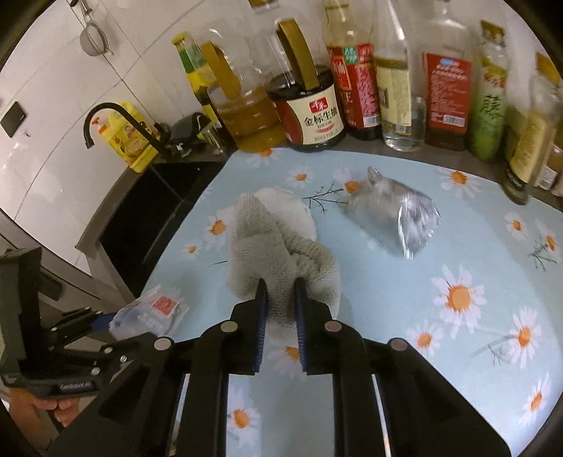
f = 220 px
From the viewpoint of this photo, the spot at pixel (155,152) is 600 mm away.
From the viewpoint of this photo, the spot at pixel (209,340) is 68 mm away.
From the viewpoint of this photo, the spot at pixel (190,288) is 262 mm away.
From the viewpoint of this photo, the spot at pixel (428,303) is 154 mm away.
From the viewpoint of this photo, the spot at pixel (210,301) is 241 mm away.
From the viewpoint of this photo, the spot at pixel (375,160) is 262 mm away.
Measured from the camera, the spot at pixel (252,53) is 237 mm away.
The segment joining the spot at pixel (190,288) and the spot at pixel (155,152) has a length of 567 mm.
